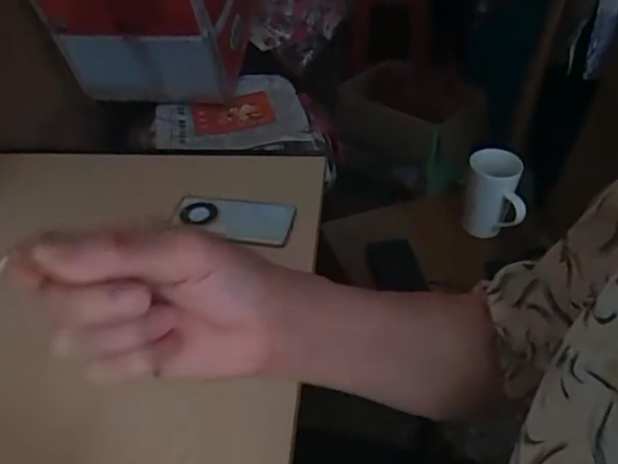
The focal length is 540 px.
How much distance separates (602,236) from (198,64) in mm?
1036

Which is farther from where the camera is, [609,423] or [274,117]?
[274,117]

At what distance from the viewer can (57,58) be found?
3.726 ft

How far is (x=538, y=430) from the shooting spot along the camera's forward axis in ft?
0.919

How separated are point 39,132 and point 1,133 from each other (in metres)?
0.077

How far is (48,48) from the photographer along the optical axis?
1122 mm

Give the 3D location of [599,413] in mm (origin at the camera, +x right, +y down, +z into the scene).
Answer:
(136, 85, 251)

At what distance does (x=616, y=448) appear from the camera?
0.235 metres

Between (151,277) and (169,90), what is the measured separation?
1.126m

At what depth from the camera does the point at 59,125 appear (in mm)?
1217

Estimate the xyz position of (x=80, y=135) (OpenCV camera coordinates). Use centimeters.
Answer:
(-53.3, -22.5, 125.0)

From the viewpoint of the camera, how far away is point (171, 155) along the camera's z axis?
863 mm

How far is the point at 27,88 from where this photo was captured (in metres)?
1.136

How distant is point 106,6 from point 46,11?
14.8 cm

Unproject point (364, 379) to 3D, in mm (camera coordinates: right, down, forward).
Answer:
(34, 90, 329)

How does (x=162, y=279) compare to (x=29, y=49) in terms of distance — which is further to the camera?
(x=29, y=49)

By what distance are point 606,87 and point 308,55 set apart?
0.858 metres

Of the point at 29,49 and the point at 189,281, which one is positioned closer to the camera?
the point at 189,281

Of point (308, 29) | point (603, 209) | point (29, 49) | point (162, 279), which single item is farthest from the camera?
point (308, 29)

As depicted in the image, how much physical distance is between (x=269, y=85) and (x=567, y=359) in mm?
1155

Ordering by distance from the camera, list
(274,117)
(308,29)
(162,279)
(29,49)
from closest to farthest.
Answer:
1. (162,279)
2. (29,49)
3. (274,117)
4. (308,29)

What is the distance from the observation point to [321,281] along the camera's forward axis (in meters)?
0.312

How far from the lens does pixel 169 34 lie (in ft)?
3.551
